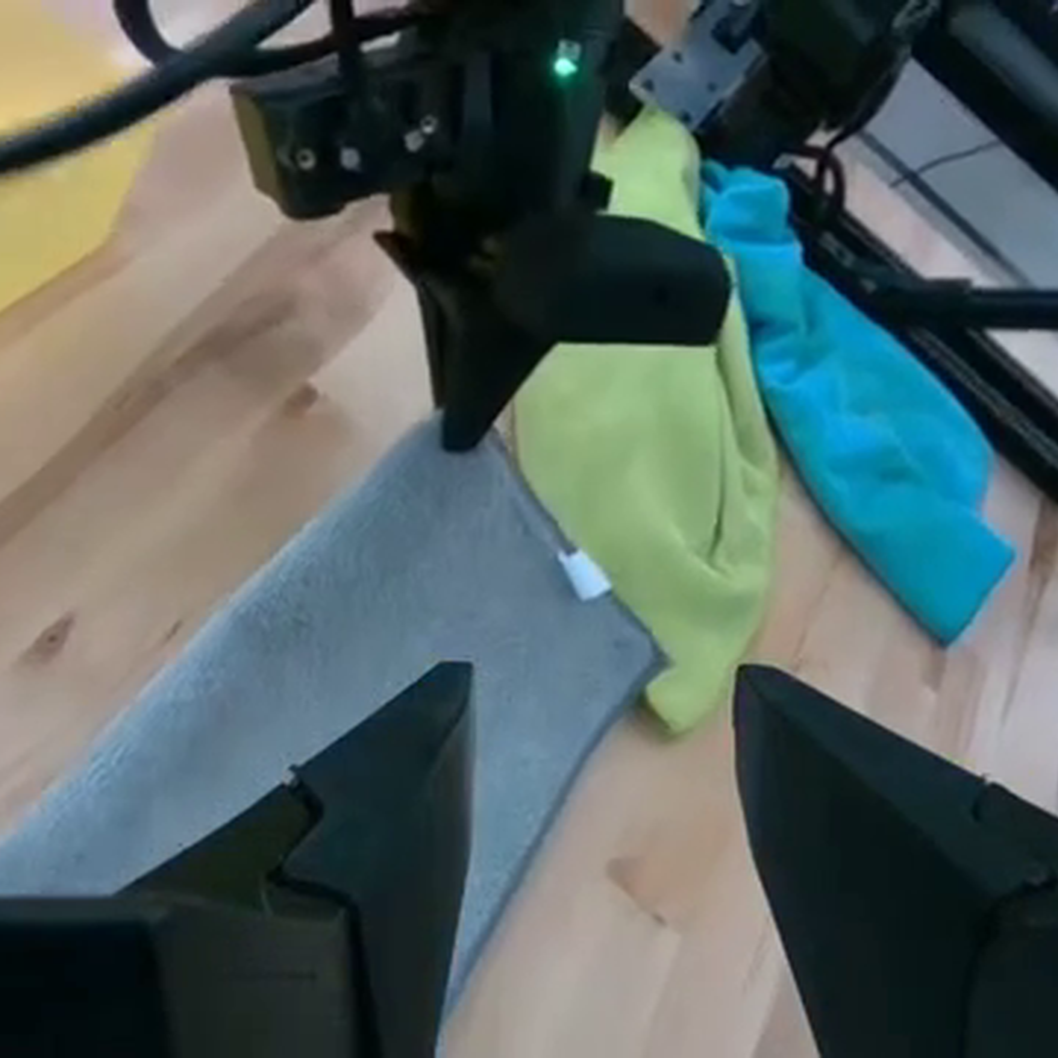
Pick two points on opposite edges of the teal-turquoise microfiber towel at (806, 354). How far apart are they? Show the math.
Physical size ≈ 26.0 cm
Endpoints: (702, 225), (994, 586)
Size in the image = √((994 - 702)² + (586 - 225)²) = 464 px
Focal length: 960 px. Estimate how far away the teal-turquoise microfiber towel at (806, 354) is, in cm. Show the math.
Depth = focal length × physical size / size in the image = 960 × 26.0 / 464 = 53.8 cm
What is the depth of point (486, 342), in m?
0.318
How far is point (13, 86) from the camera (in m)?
0.389
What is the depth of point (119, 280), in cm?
39.3
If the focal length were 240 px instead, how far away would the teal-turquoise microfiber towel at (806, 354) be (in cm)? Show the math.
Depth = focal length × physical size / size in the image = 240 × 26.0 / 464 = 13.4 cm
